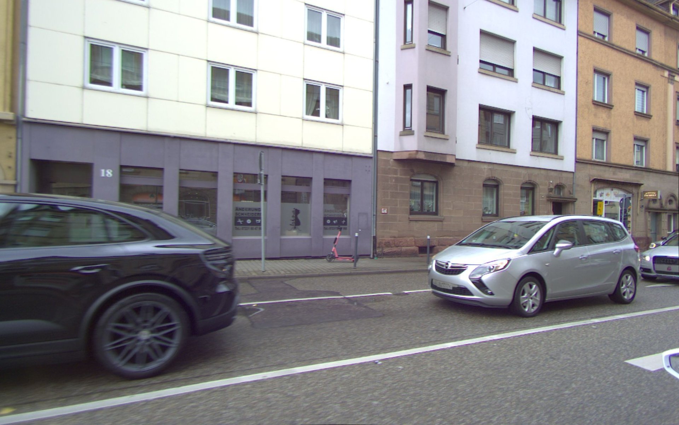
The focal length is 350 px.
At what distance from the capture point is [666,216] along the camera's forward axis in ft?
77.0

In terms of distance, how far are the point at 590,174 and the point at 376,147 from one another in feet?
45.6

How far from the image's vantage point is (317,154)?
1250cm

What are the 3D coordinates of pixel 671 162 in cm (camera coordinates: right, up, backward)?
(2206, 340, -2336)

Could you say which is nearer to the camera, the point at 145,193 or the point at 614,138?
the point at 145,193

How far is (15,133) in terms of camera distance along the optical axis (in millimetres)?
9091

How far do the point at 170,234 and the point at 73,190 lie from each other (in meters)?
12.8

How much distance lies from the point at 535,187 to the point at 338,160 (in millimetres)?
11068

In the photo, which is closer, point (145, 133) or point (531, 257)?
point (531, 257)

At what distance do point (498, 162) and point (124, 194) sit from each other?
16199 millimetres

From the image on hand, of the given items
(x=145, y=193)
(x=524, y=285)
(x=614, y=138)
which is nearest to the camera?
(x=524, y=285)

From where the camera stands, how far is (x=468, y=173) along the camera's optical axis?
15.7 metres

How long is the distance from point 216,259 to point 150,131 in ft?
27.5

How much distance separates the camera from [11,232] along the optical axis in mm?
2879

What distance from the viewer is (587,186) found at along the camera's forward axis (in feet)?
64.0

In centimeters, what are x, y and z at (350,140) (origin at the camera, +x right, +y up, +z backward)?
(31, 267, -1304)

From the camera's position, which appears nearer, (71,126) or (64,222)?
(64,222)

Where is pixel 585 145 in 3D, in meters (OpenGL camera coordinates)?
(13.41, 3.68, -19.23)

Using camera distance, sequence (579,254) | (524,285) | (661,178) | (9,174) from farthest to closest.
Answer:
(661,178), (9,174), (579,254), (524,285)

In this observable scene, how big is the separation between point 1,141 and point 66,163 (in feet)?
12.0

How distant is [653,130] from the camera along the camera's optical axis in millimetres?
22389

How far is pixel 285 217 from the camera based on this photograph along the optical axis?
12.2 meters

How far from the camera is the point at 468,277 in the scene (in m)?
5.59
